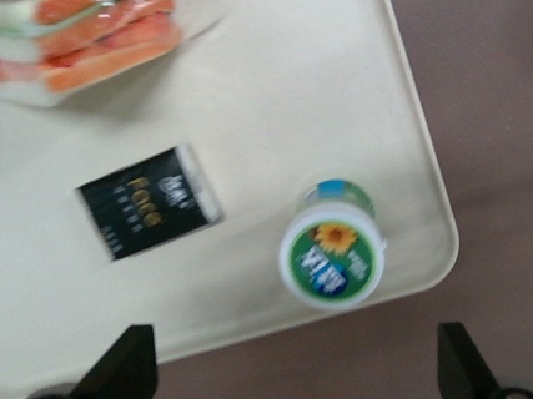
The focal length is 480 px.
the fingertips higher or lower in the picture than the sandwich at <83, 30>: Lower.
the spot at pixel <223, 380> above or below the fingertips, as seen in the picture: Below.
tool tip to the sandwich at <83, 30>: 18.0cm.
